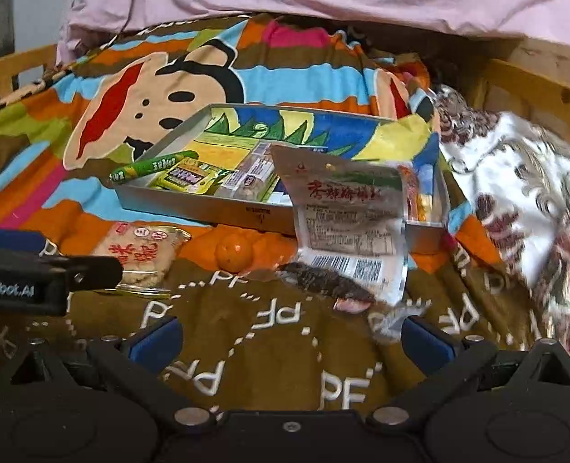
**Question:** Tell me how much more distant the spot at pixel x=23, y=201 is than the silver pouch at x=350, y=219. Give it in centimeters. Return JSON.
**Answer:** {"value_cm": 8.0}

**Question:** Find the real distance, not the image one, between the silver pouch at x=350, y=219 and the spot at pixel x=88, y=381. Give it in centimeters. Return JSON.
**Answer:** {"value_cm": 22.4}

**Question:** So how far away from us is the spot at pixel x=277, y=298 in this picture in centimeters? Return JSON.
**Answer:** {"value_cm": 23.8}

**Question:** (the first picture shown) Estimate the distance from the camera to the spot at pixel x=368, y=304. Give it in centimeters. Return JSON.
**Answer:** {"value_cm": 22.4}

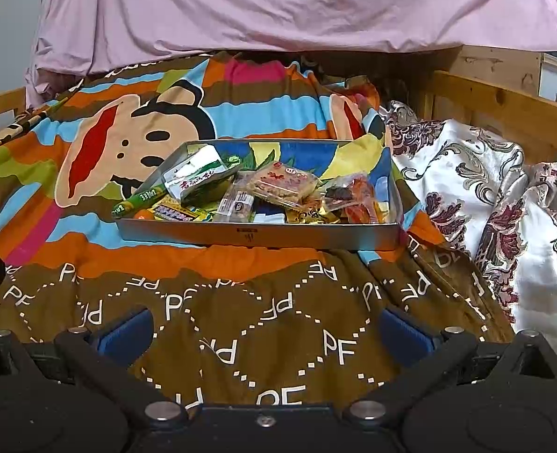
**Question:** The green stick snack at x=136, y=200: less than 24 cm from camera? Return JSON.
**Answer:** {"value": false}

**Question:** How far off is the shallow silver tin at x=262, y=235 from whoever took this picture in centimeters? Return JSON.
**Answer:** {"value_cm": 38.5}

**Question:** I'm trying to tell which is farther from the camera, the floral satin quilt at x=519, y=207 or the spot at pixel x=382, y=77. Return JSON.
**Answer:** {"value": "spot at pixel x=382, y=77"}

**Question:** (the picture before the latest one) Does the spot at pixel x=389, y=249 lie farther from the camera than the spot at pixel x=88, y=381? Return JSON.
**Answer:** {"value": true}

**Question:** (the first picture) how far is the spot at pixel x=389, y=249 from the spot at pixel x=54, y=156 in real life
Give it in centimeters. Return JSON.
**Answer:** {"value_cm": 49.3}

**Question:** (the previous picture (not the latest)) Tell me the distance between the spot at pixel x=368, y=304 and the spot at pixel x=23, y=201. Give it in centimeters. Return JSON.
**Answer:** {"value_cm": 42.6}

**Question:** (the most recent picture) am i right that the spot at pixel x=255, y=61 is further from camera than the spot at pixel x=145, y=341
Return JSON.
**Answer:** {"value": true}

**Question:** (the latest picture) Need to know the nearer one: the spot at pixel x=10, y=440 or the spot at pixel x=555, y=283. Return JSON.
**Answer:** {"value": "spot at pixel x=10, y=440"}

